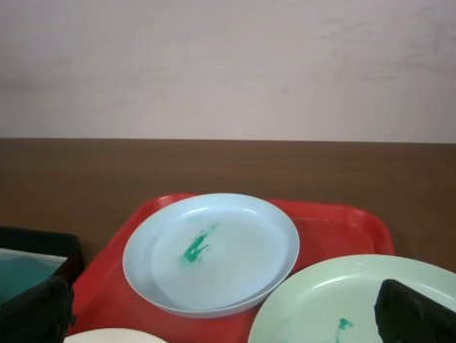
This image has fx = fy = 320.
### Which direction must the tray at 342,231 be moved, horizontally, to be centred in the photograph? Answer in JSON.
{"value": "left"}

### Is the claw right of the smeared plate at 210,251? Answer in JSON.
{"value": true}

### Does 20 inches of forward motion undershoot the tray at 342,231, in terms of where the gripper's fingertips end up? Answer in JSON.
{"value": false}

